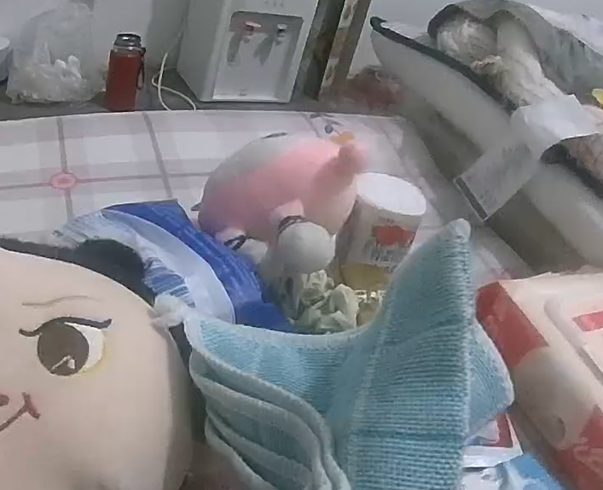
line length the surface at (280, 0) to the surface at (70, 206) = 131.7 centimeters
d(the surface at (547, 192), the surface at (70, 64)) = 141.4 centimeters
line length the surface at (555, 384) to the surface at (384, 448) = 23.7 centimeters
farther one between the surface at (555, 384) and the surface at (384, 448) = the surface at (555, 384)
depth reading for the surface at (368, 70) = 196.3 centimeters
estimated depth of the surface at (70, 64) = 155.2 centimeters
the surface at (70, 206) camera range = 41.1 centimeters
